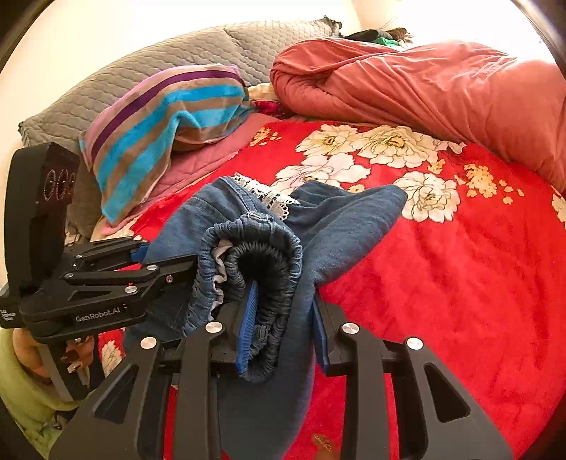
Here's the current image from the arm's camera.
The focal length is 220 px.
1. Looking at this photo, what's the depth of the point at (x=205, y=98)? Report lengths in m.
I'd estimate 0.522 m.
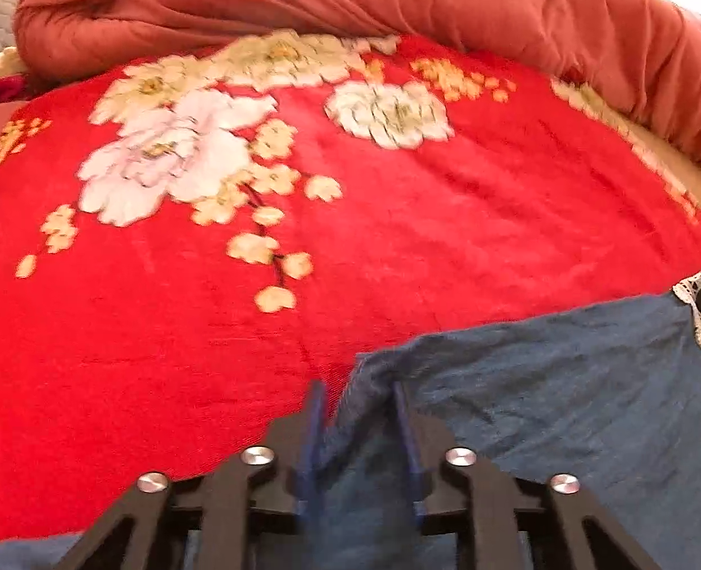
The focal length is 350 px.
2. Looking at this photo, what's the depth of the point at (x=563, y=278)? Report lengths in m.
I'd estimate 0.177 m.
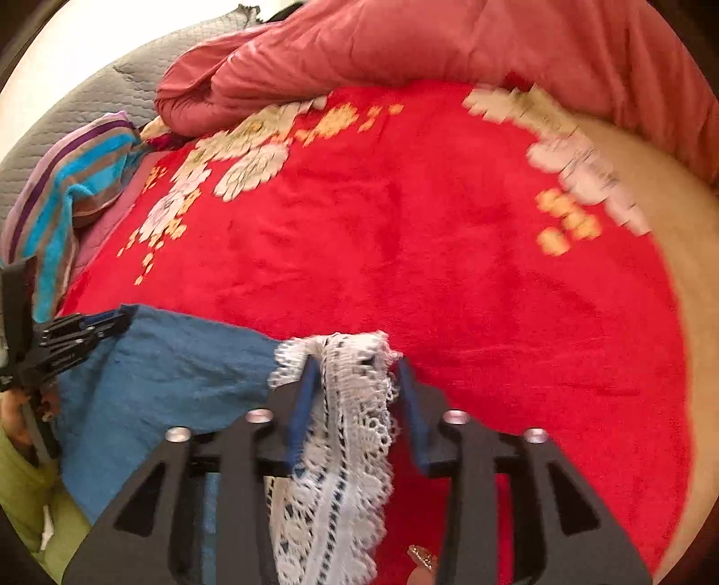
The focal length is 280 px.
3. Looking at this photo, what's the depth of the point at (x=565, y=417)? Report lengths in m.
I'd estimate 0.077 m.
